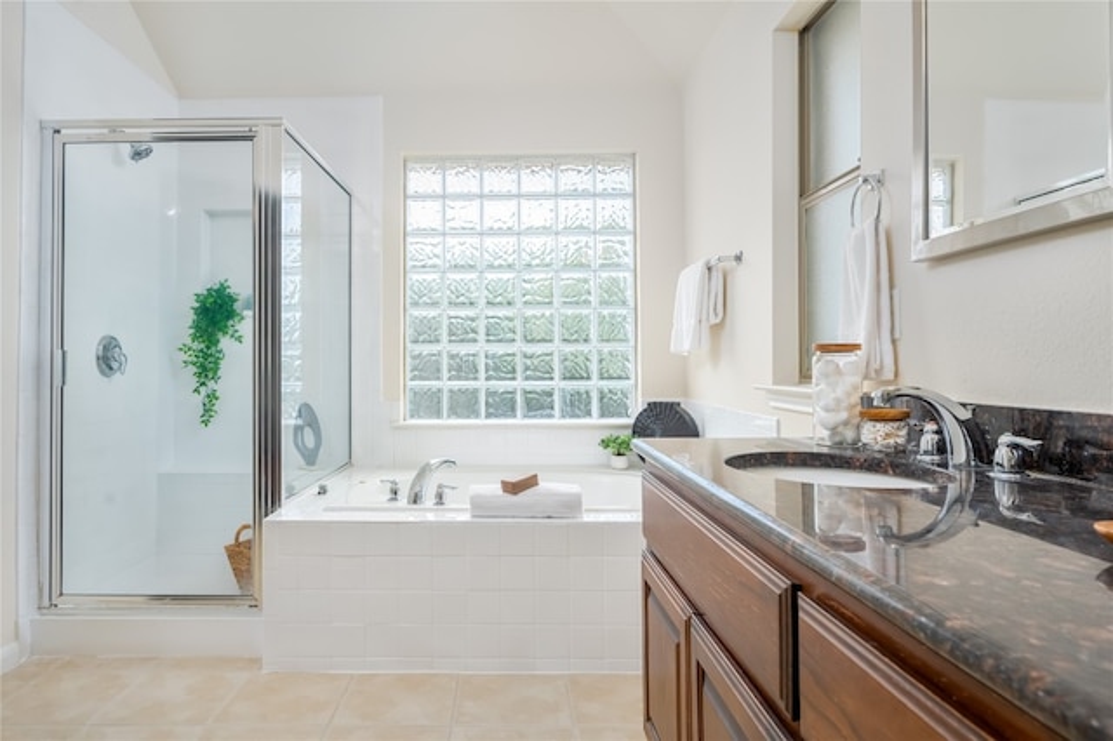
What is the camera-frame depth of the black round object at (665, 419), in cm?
299.6
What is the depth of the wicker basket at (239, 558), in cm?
230.5
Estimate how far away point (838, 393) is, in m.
1.364
